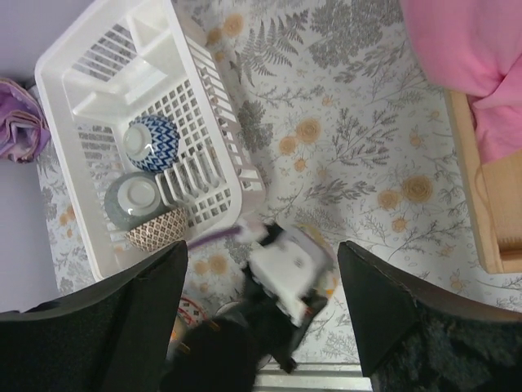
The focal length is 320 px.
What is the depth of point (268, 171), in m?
0.540
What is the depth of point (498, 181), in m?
0.394
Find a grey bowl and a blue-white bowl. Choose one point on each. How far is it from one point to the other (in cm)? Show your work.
Grey bowl: at (124, 220), depth ≈ 55.1 cm
Blue-white bowl: at (151, 140), depth ≈ 57.5 cm
Gap across the image ≈ 14.8 cm
Depth gap = 57.5 - 55.1 = 2.4 cm
Distance = √(gap across the image² + depth gap²) = √(14.8² + 2.4²) = 15.0 cm
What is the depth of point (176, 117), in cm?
60.4
